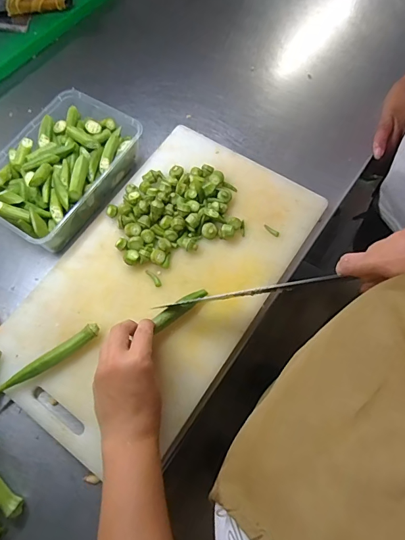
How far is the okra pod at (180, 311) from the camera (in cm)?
46.1
